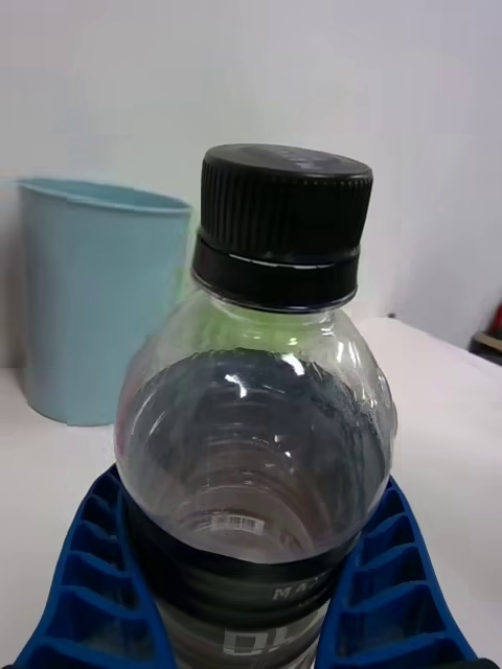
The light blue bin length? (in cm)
26.3
